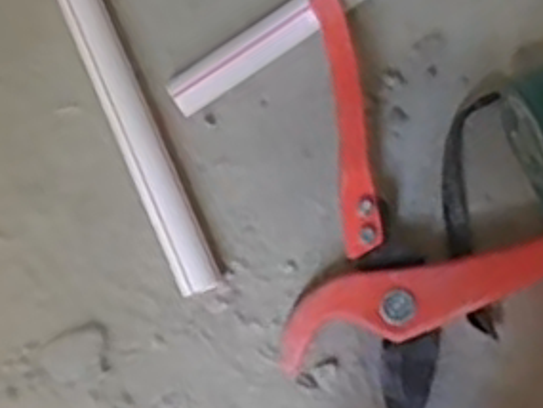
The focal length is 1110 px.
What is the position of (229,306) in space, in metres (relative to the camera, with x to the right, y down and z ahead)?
(-0.020, 0.050, 0.541)

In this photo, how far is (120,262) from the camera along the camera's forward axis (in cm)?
54.6

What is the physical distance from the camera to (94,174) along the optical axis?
0.555m

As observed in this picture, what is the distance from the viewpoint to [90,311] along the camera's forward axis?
0.537 meters

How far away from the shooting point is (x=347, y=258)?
0.530m

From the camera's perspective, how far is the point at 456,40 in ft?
1.846

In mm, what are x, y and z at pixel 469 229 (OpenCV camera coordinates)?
(98, 13, 545)

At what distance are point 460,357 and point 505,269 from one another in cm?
4.7

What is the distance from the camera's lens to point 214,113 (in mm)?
557

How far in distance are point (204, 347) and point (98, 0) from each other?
0.180 metres

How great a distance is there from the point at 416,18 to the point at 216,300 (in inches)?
6.88

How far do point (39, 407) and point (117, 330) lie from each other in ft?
0.165

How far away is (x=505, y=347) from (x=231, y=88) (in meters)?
0.182

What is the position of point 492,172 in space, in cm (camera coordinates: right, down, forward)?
(10.9, -1.6, 54.7)

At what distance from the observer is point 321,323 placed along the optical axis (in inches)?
20.43

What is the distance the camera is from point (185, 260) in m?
0.532

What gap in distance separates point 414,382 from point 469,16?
187 mm

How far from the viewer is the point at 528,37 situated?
56.4cm
